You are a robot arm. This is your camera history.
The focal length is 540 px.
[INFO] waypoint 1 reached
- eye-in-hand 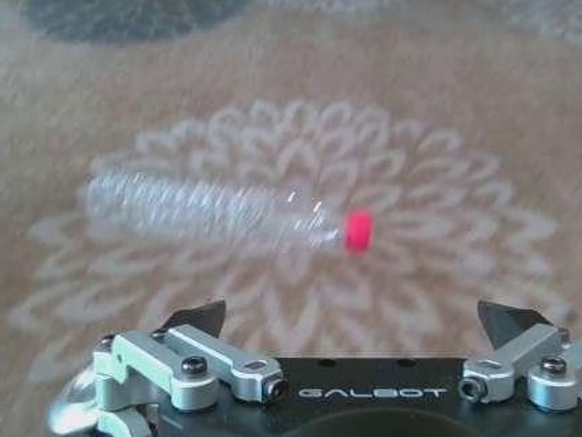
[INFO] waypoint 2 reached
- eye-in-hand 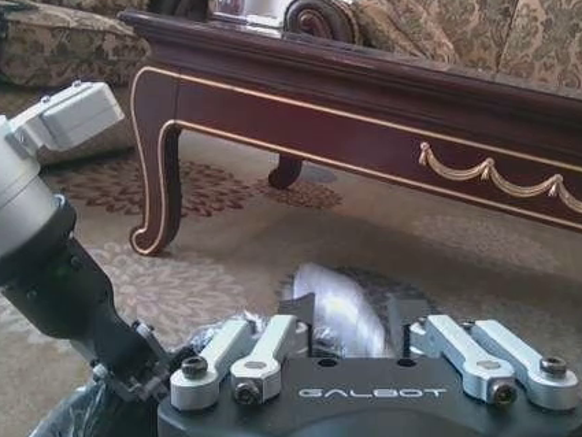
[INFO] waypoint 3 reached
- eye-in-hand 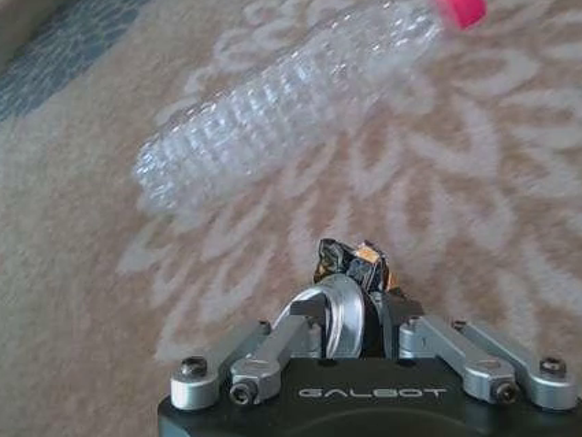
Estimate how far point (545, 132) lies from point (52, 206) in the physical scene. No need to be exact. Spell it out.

forty-three centimetres

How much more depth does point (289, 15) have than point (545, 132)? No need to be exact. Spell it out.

twenty-one centimetres

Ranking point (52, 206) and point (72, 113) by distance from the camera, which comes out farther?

point (72, 113)

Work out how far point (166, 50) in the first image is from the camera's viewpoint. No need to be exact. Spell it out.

seventy-six centimetres

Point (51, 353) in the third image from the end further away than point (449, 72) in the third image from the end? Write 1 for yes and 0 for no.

0

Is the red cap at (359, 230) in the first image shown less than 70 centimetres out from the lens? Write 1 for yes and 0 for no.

1

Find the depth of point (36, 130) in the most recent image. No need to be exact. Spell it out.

sixty-six centimetres

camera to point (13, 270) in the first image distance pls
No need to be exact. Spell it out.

forty-five centimetres

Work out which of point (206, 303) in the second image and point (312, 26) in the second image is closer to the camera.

point (206, 303) in the second image

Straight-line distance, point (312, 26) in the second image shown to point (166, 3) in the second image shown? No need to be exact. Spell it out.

sixty-four centimetres

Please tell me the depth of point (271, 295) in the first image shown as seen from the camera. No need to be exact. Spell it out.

forty-two centimetres

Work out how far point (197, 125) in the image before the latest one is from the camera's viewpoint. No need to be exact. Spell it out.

one hundred eight centimetres

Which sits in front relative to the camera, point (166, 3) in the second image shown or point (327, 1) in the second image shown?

point (166, 3) in the second image shown

